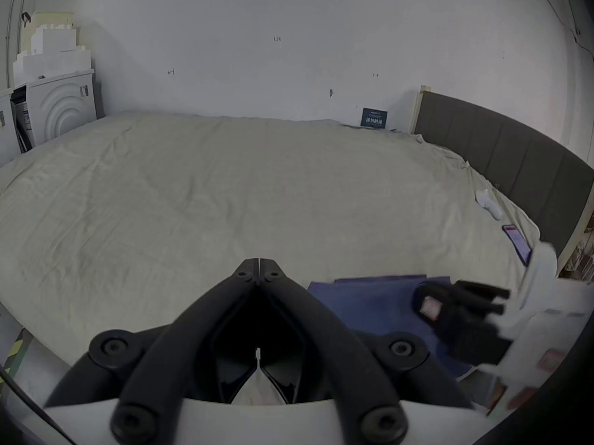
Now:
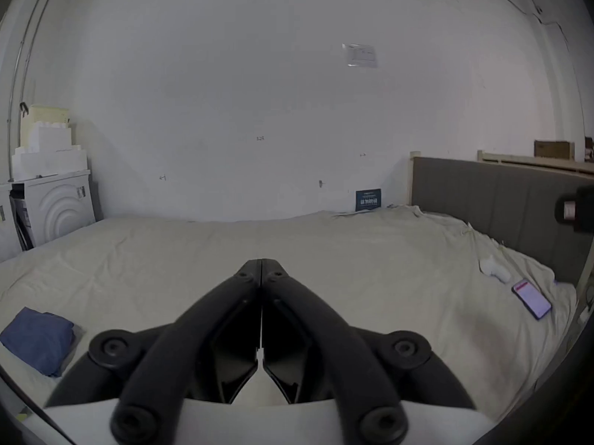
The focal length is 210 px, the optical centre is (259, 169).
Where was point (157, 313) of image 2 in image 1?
[168, 180]
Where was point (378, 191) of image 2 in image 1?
[384, 114]
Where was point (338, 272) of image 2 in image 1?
[347, 162]
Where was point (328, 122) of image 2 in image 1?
[347, 36]
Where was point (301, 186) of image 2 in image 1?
[312, 91]
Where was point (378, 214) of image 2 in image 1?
[383, 133]
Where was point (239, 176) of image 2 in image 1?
[251, 74]
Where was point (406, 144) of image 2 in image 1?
[418, 77]
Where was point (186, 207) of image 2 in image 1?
[193, 101]
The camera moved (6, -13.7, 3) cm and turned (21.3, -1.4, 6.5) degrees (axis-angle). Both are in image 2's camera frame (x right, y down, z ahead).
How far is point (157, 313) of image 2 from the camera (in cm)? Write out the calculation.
Same point in image 1: (168, 180)
Lens distortion: too large to triangulate
Depth by eye ≈ 40.4 cm
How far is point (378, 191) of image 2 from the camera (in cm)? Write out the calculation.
Same point in image 1: (384, 114)
Lens distortion: too large to triangulate
Depth by eye ≈ 116.3 cm
